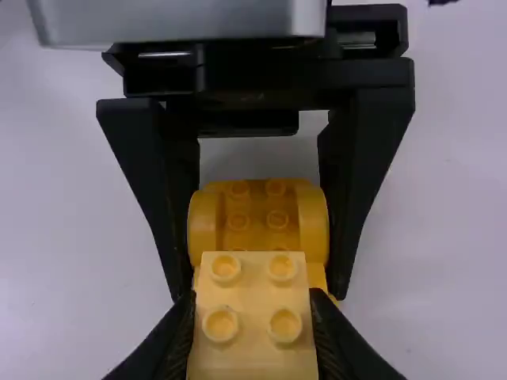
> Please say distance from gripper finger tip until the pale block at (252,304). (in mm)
13
